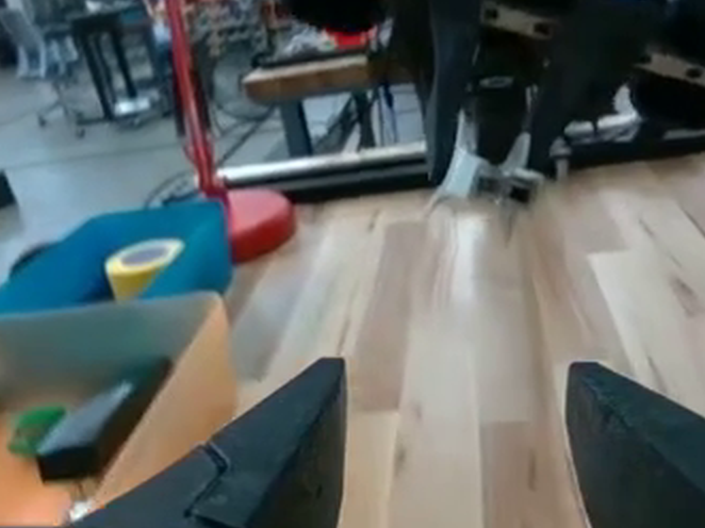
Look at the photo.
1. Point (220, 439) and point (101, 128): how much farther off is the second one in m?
5.334 metres
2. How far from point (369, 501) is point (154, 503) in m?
0.293 metres
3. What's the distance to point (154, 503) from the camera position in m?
0.064 metres
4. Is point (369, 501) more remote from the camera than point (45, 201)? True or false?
False
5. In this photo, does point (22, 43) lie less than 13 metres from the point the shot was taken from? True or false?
True
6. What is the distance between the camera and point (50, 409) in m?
0.440 metres
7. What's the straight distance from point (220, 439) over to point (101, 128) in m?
5.754 metres
